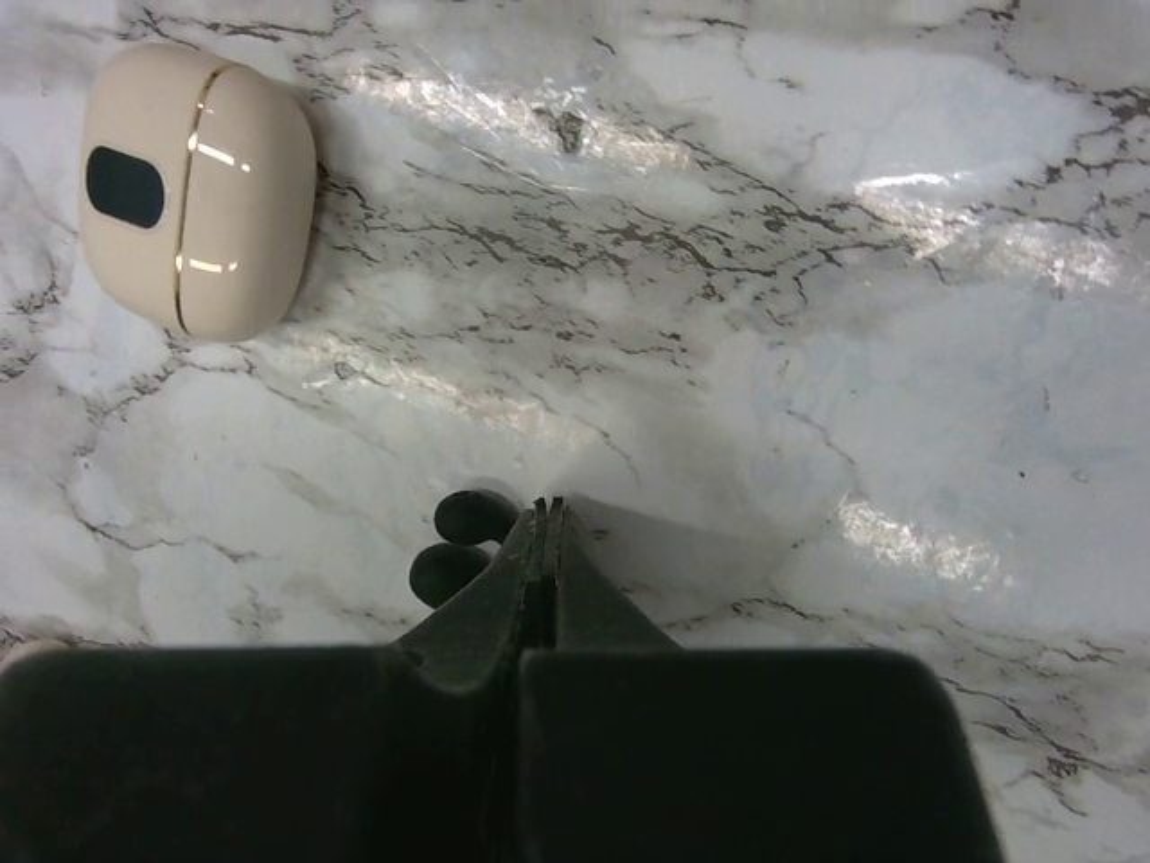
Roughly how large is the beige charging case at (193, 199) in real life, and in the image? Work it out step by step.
Real size: about 5.0 cm
Edge pixels: (175, 327), (214, 57)
Size in pixels = sqrt((214 - 175)^2 + (327 - 57)^2) = 273 px
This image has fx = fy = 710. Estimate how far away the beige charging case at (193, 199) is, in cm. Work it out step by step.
Depth = focal length * real size / size in pixels = 710 * 5.0 / 273 = 13.0 cm
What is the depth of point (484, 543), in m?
0.159
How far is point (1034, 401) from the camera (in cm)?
12.5
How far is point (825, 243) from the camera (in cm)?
12.7
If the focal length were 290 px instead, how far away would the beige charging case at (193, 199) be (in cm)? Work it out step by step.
Depth = focal length * real size / size in pixels = 290 * 5.0 / 273 = 5.3 cm
